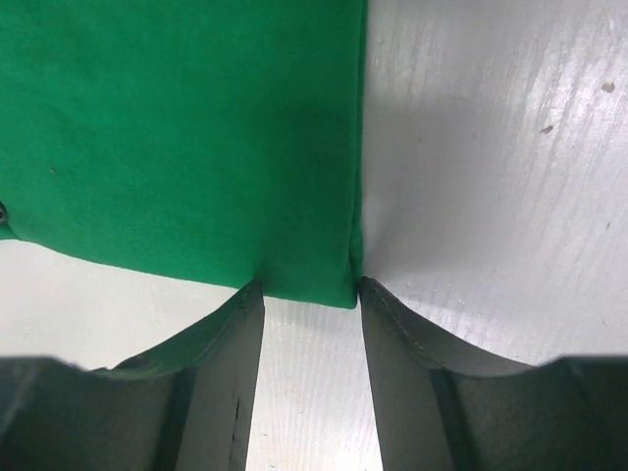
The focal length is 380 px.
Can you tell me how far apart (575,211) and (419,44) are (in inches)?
2.76

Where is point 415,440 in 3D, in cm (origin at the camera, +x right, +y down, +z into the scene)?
(1.9, 3.8, 7.2)

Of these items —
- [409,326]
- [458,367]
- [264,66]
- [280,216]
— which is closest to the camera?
[458,367]

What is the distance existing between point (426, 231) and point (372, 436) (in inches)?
4.79

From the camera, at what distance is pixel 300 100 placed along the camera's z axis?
12.1cm

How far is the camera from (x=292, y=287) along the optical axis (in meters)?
0.153

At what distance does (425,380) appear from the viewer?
64mm

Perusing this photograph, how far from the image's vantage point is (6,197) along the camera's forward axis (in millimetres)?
182

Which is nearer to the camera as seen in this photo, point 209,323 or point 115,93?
point 209,323

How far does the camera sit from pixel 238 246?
152 mm

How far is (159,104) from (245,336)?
0.086 meters

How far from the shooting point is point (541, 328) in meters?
0.139

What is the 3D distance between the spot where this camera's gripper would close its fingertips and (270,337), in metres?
0.060

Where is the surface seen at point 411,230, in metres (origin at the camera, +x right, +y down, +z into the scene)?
(0.035, -0.003, 0.138)

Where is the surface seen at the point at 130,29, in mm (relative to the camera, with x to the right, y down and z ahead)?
(-60, -68, 123)

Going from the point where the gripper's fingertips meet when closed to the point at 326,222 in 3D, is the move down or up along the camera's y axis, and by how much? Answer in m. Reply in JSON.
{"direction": "up", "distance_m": 0.024}

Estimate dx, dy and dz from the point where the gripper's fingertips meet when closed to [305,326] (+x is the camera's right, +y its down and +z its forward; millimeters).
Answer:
(-3, 25, 35)

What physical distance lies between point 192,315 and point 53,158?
0.100m

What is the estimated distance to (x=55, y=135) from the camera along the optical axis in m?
0.154

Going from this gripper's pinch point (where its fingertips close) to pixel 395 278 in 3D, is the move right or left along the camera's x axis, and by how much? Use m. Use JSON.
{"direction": "right", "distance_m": 0.033}

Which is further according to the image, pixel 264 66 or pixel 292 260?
pixel 292 260

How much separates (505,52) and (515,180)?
1.48 inches

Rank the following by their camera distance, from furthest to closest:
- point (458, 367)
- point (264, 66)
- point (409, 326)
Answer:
point (264, 66), point (409, 326), point (458, 367)

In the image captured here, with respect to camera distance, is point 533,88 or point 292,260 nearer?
point 533,88

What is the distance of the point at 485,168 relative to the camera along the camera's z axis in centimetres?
12.1

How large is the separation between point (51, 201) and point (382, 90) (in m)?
0.152

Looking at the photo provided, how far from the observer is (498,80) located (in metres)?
0.110
